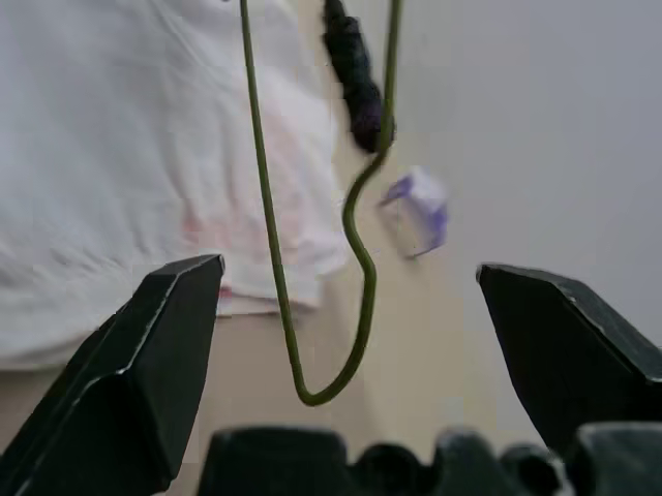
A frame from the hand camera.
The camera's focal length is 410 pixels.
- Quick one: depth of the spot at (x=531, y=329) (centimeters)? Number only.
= 7.9
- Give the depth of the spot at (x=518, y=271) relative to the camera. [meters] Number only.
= 0.086
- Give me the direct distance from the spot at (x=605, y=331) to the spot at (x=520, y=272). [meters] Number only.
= 0.024
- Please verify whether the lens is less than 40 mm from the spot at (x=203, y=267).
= no
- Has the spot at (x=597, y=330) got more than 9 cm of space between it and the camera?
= no
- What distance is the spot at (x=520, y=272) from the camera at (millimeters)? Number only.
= 85
